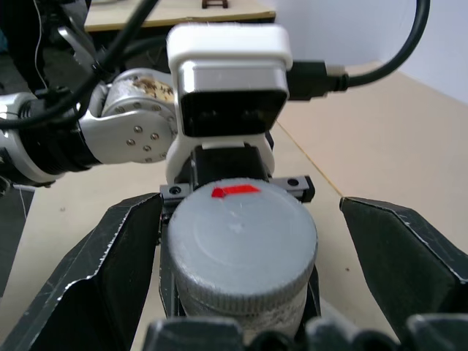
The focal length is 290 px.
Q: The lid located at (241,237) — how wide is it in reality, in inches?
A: 1.8
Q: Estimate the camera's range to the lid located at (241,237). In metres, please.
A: 0.087
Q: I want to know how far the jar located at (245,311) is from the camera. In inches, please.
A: 3.0
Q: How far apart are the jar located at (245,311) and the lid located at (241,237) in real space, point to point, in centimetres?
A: 2.1
